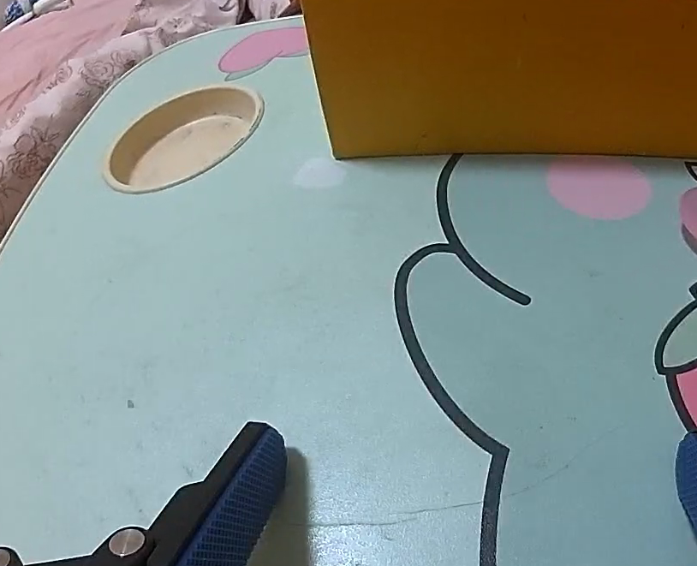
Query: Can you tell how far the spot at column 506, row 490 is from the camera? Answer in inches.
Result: Its depth is about 4.2 in.
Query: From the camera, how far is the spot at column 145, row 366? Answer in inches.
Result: Estimated at 5.9 in.
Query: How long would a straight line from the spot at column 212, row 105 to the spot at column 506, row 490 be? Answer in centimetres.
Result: 22.6 cm or so.
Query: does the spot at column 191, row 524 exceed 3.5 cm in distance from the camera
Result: yes
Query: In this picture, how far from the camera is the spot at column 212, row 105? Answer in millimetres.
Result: Roughly 254 mm from the viewpoint.
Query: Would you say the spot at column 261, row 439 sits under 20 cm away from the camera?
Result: yes
